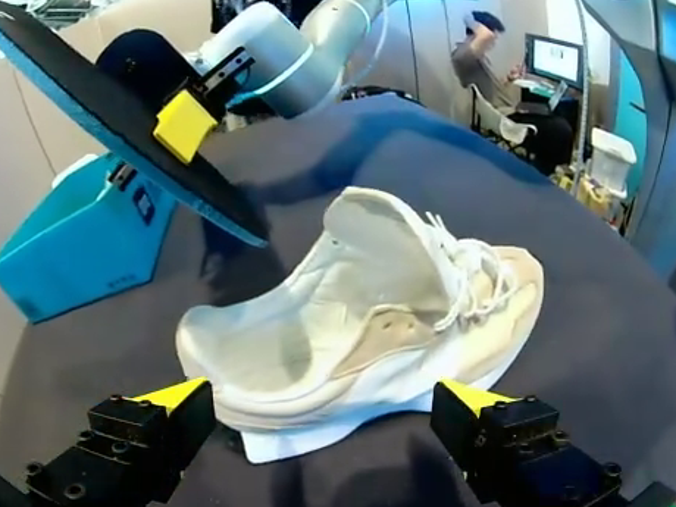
The camera depth at the spot at pixel (249, 147) is 717mm.
The estimated distance from the spot at pixel (443, 448) to the spot at pixel (216, 357) is 167mm.
Of the spot at pixel (522, 146) and the spot at pixel (443, 448), the more distant from the viewpoint is the spot at pixel (522, 146).
